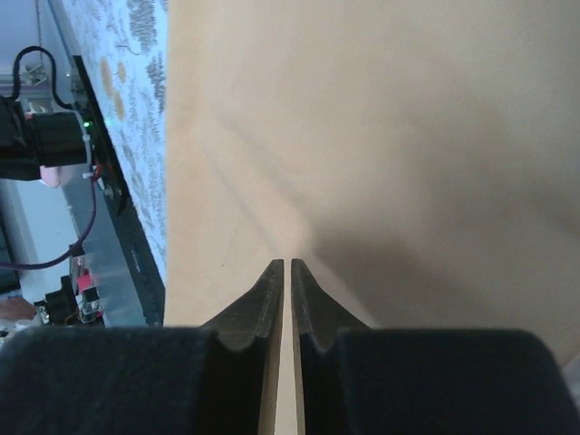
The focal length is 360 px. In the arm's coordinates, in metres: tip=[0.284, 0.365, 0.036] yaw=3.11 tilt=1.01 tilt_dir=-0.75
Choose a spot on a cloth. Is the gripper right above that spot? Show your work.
Cloth: at (387, 144)
Spot straight below the gripper: (317, 257)
Offset right in the image ≈ 0.034 m
Offset up in the image ≈ 0.051 m
Image right, in the arm's axes = (cos(yaw), sin(yaw)) = (cos(3.11), sin(3.11)) = (-1.000, 0.032)
Image up, in the arm's axes = (-sin(yaw), cos(yaw)) = (-0.032, -1.000)
Move = offset right × image right + offset up × image up = 0.034 × (-1.000, 0.032) + 0.051 × (-0.032, -1.000) = (-0.036, -0.050) m
Goal = tip + move = (0.284, 0.365) + (-0.036, -0.050) = (0.248, 0.315) m
Length of the move = √((-0.036)² + (-0.050)²) = 0.062 m
Lined up (within 0.02 m)? 0.062 ≥ 0.02, so no
